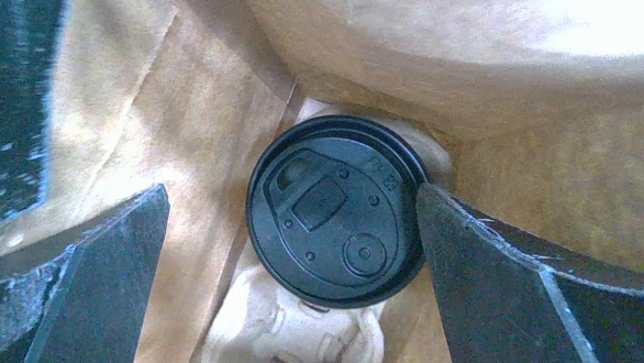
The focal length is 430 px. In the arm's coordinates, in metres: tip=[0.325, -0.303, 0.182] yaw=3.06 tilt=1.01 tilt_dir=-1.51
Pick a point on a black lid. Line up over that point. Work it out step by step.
Black lid: at (334, 184)
Where the gripper would land: (312, 195)
Gap right in the image ≈ 0.010 m
Gap up in the image ≈ 0.005 m
Image right, in the arm's axes = (cos(yaw), sin(yaw)) = (cos(3.06), sin(3.06)) = (-0.997, 0.082)
Image up, in the arm's axes = (-sin(yaw), cos(yaw)) = (-0.082, -0.997)
Move = gap right * image right + gap up * image up = 0.010 * (-0.997, 0.082) + 0.005 * (-0.082, -0.997) = (-0.010, -0.004) m
New position = tip + move = (0.325, -0.303) + (-0.010, -0.004) = (0.315, -0.307) m
Distance to move = sqrt((-0.010)^2 + (-0.004)^2) = 0.011 m
Already lined up (within 0.02 m)? 0.011 < 0.02, so yes
